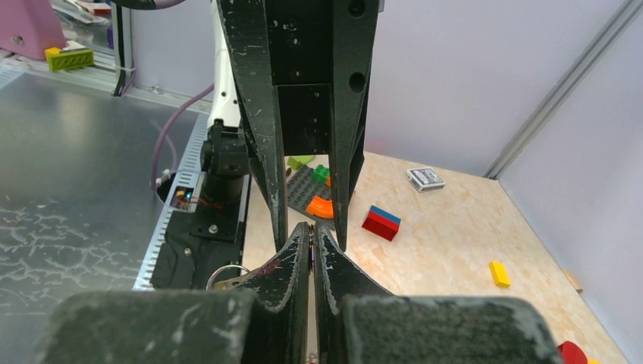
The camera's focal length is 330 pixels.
**Question:** Q: distance between pixel [469, 208] and pixel [614, 302] (millimetres)?
**Answer:** approx. 325 millimeters

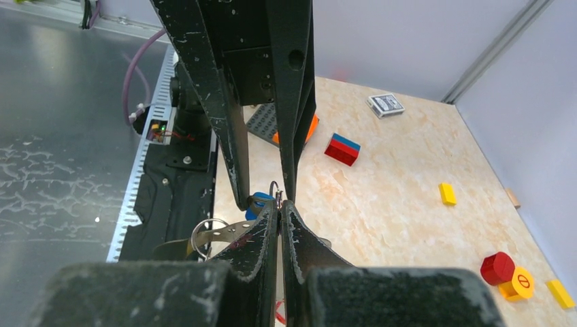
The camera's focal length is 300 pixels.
**Question:** Q: distance between pixel [15, 282] and pixel [552, 156] (millimetres)?
**Answer:** approx. 988 millimeters

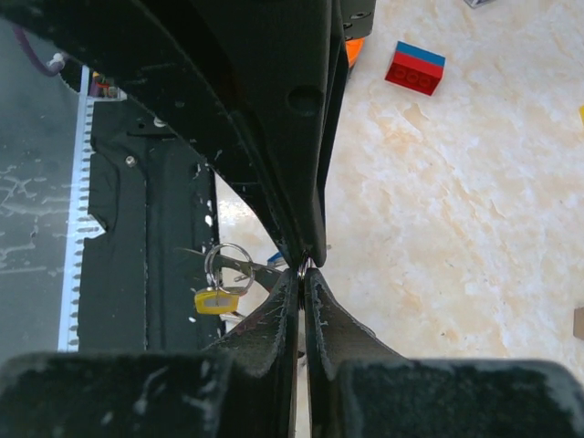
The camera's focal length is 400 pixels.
**Question:** Q: distance between pixel [539, 272] and pixel [551, 70] (millimetres)?
**Answer:** approx. 321 millimeters

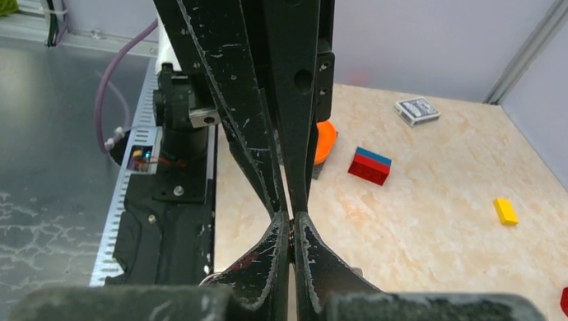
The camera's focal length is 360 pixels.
**Question:** Q: distance between pixel [170, 30] and pixel [157, 129] (millimetres)?
**Answer:** approx. 469 millimeters

